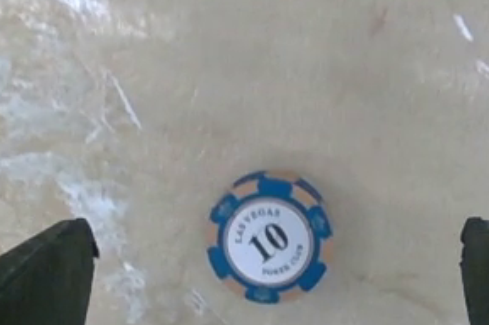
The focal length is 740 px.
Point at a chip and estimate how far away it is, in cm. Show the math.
Pixel: (268, 254)
Edges: (267, 303), (274, 173)
Span in pixels = sqrt((274 - 267)^2 + (303 - 173)^2) = 130 px
Real span ≈ 4.1 cm
Depth = focal length * real span / span in pixels = 740 * 4.1 / 130 = 23.3 cm
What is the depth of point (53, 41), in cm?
25.1
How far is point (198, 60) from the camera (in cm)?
24.6
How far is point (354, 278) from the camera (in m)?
0.248
